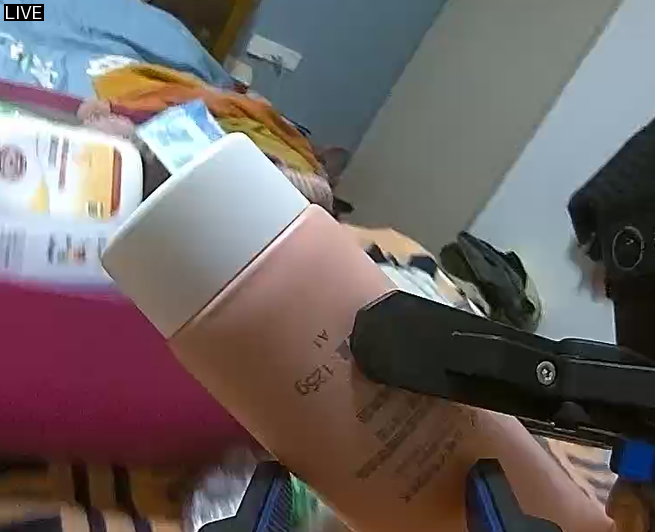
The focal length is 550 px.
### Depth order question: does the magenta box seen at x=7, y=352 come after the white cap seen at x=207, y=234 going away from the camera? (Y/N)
Y

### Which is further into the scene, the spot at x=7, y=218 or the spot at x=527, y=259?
The spot at x=527, y=259 is further.

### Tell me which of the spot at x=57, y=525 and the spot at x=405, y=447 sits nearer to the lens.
The spot at x=405, y=447, by the look of it.

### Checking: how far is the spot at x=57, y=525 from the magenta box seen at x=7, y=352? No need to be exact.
It's about 3 inches.

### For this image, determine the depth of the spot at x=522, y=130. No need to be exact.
The spot at x=522, y=130 sits about 76 inches away.

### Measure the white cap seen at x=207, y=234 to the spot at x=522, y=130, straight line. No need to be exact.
I'd say 81 inches.

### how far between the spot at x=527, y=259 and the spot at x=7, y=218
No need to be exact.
~71 inches

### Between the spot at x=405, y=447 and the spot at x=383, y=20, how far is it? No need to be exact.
Roughly 101 inches in a straight line.

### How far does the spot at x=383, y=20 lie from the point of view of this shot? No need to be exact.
I'd estimate 93 inches.

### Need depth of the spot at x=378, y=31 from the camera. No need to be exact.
Somewhere near 94 inches.

